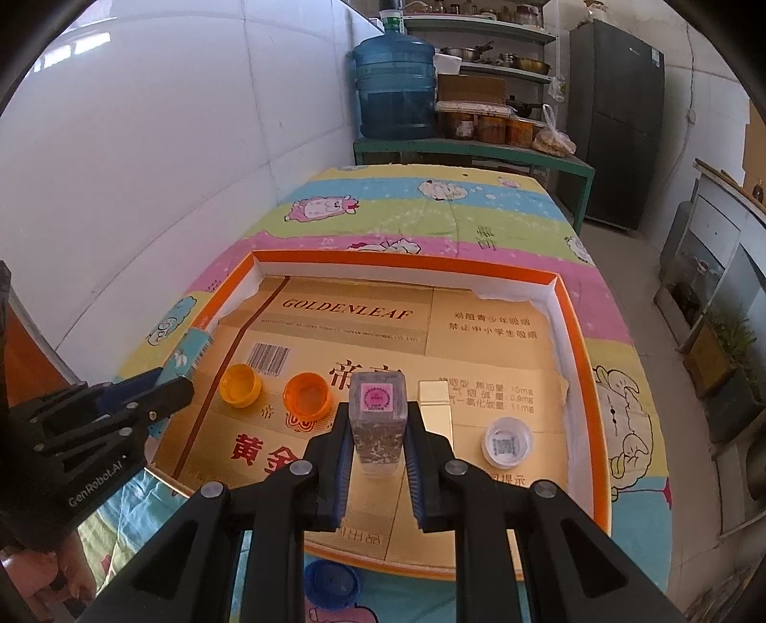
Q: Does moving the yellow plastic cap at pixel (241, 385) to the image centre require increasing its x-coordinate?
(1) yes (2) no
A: 1
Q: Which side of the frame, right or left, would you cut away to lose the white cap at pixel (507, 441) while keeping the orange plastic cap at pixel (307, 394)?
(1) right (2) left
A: 1
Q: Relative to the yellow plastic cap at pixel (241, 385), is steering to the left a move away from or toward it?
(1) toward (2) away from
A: 1
